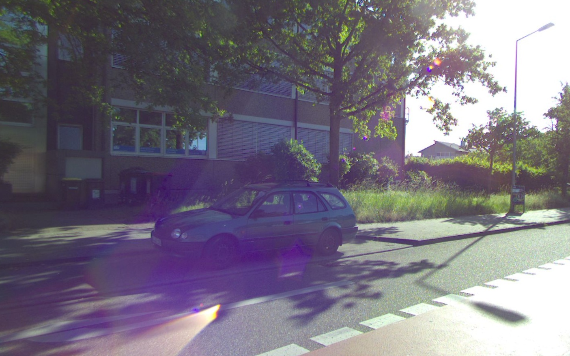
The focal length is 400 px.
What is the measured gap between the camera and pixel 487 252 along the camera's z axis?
8.48 m

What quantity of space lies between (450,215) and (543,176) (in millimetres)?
22775

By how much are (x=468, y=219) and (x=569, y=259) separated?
21.8ft

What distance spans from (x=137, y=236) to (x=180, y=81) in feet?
11.1

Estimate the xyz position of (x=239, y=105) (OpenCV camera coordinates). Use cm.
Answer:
(-242, -381, 2223)

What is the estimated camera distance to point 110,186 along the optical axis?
18572mm

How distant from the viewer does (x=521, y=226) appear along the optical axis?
43.6 feet

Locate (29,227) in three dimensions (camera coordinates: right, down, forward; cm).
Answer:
(-590, 110, 987)

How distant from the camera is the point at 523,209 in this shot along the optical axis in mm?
18968

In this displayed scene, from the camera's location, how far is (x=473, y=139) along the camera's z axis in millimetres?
22145

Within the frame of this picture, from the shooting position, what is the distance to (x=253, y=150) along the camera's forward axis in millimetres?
22945

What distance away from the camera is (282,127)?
946 inches

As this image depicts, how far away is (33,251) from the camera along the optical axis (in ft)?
24.5

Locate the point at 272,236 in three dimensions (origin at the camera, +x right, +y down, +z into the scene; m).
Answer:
(-0.23, 1.05, 7.55)

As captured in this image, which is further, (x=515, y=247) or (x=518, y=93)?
(x=518, y=93)

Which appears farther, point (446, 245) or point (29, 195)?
point (29, 195)

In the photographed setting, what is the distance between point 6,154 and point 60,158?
1815 millimetres

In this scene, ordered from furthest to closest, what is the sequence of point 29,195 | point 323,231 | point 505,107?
1. point 505,107
2. point 29,195
3. point 323,231

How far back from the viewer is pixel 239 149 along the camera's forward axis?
73.4ft

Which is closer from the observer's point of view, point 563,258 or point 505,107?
point 563,258

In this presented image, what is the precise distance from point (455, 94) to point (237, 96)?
1120 centimetres

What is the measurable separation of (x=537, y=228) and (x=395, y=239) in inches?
258

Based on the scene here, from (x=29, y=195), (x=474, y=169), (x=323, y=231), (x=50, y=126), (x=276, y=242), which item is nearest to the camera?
(x=276, y=242)
